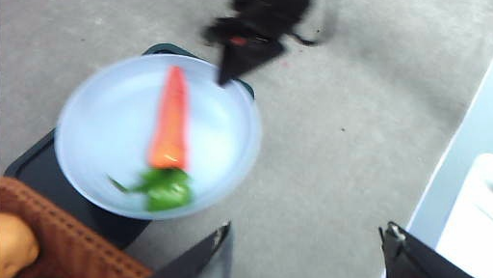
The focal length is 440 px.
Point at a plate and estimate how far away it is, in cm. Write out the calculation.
Position in the image: (108, 119)
Endpoints: (55, 136), (260, 136)
Apparent size = 260 - 55 = 205 px
Real size ~ 22.6 cm
Depth = focal length * real size / apparent size = 440 * 22.6 / 205 = 48.5 cm
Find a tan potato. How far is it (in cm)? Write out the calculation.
Position in the image: (16, 247)
Endpoints: (16, 216), (16, 273)
Apparent size = 273 - 216 = 57 px
Real size ~ 5.0 cm
Depth = focal length * real size / apparent size = 440 * 5.0 / 57 = 38.6 cm
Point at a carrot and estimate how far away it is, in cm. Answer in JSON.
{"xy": [168, 146], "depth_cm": 49.4}
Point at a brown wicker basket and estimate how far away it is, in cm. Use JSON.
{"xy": [76, 257], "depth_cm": 39.2}
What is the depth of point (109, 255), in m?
0.386
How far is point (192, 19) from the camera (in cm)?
64.8
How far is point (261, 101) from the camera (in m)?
0.581
